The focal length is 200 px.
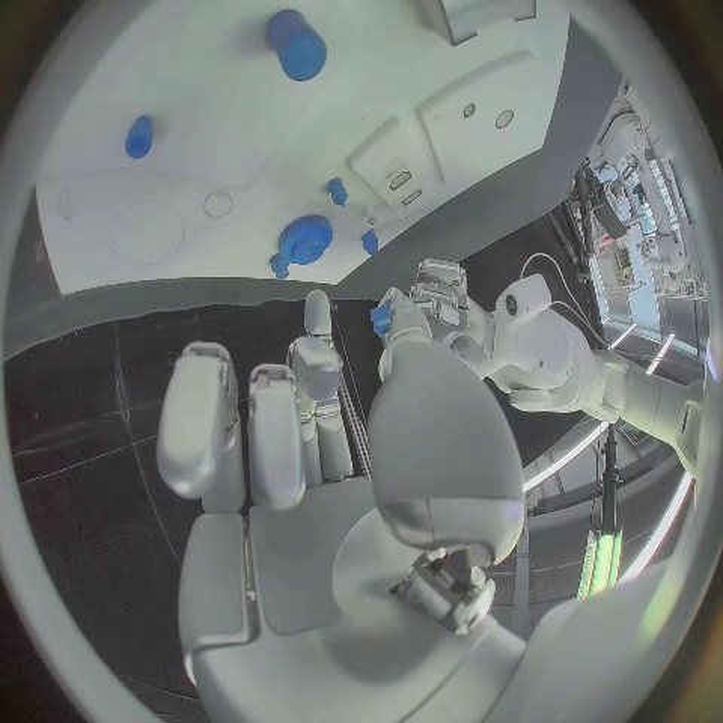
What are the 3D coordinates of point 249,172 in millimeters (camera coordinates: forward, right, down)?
(100, -69, -99)

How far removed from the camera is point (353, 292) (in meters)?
0.469

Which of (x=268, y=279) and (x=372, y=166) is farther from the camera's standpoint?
(x=268, y=279)

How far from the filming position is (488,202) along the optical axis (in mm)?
265

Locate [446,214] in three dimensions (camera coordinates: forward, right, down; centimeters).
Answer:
(27.1, 14.4, -18.5)

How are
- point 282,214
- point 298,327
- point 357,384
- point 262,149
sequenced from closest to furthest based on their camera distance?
point 262,149, point 282,214, point 298,327, point 357,384

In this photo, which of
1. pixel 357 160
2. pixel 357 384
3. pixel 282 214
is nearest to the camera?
pixel 357 160

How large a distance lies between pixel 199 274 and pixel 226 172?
0.122 m

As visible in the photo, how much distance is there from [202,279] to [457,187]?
0.321 metres

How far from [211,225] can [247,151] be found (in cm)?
7.0

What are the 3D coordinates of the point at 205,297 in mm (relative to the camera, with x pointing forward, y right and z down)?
(215, -192, -65)

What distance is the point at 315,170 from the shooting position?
0.443ft

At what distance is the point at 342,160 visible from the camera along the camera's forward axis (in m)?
0.135

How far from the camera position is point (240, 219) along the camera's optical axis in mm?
142

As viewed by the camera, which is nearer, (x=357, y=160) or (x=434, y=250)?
(x=357, y=160)

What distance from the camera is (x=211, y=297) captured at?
22.2cm

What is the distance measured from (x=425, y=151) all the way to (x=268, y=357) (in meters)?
0.762

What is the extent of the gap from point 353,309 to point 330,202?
0.957 m

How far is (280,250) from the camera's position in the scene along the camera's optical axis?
195 millimetres

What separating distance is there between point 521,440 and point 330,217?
1431 millimetres

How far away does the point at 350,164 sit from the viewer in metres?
0.137

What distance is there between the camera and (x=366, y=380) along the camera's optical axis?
115.8 cm
